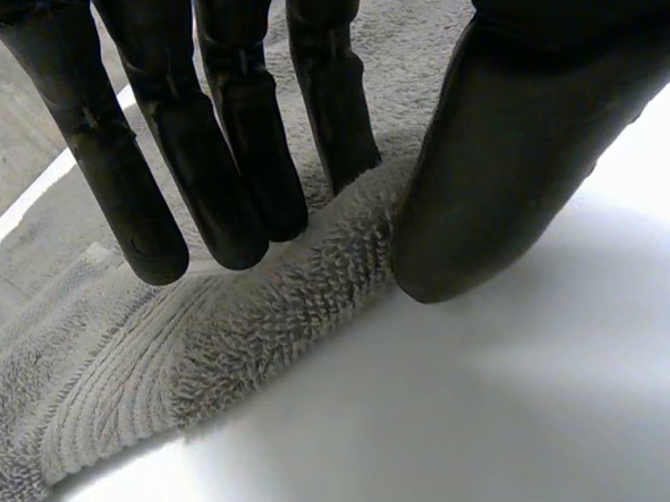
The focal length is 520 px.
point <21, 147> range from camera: 59.2 centimeters
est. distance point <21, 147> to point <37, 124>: 3.4 centimeters
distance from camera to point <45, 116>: 61.2 centimeters
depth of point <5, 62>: 58.2 centimeters
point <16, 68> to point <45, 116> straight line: 5.9 centimeters
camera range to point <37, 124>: 60.5 centimeters
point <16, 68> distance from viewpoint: 58.9 centimeters
